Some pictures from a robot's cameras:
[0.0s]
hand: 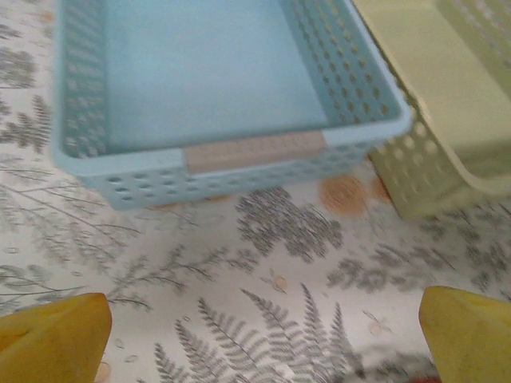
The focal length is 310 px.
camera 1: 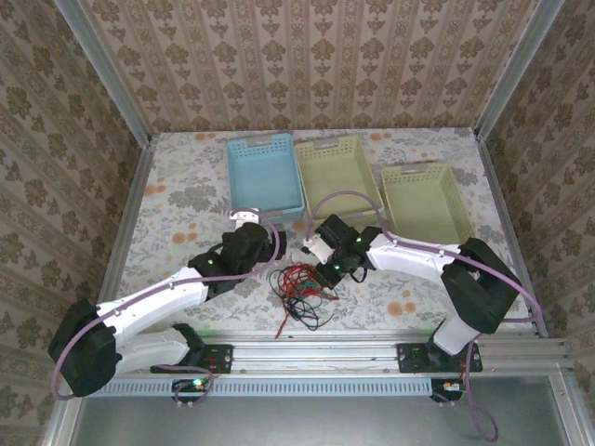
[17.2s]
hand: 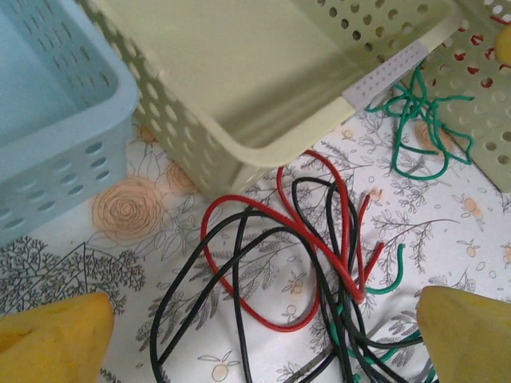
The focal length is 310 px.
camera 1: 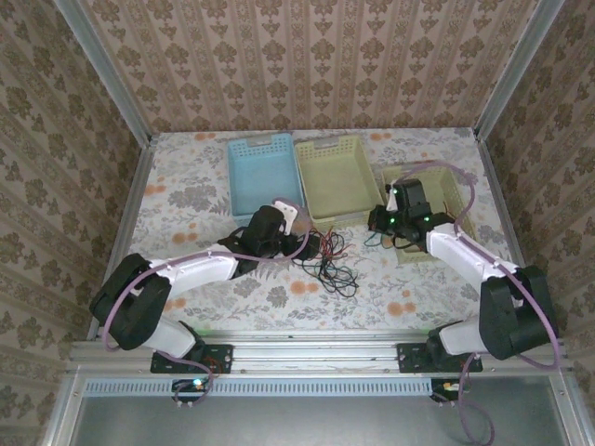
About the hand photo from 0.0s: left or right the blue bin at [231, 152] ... left
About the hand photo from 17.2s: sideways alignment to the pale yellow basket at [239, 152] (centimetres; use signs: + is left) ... 0.9
